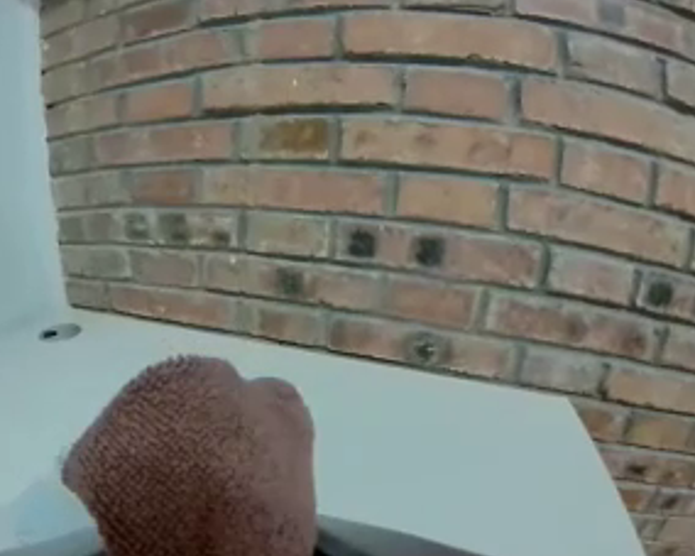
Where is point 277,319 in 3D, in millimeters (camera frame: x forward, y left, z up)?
(500, 93, -56)

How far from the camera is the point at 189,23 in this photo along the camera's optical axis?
42.4cm

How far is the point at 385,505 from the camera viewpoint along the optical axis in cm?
26.4

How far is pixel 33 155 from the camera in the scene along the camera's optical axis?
0.472 metres

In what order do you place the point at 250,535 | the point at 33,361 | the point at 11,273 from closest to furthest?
the point at 250,535 < the point at 33,361 < the point at 11,273

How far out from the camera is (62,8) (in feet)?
1.407

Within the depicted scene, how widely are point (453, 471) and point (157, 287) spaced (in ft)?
1.525

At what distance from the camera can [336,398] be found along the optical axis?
1.327ft

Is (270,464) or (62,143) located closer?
(270,464)

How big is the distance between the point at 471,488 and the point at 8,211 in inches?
28.34

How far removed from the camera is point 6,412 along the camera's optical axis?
26.2 cm

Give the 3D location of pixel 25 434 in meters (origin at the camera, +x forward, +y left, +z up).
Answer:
(0.242, 0.299, -0.146)

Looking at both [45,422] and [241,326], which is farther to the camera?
[241,326]

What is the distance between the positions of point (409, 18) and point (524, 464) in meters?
0.474

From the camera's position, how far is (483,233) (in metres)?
0.445

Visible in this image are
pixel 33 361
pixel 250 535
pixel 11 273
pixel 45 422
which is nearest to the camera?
pixel 250 535

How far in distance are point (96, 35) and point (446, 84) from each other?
1.614ft

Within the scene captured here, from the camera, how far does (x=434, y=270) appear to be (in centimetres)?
46.0

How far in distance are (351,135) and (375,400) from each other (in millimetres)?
301

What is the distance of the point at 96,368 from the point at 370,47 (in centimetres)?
50.7

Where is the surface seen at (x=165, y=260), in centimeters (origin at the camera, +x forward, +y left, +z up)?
(50.2, 26.4, 3.2)

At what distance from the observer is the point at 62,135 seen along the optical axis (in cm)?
47.8
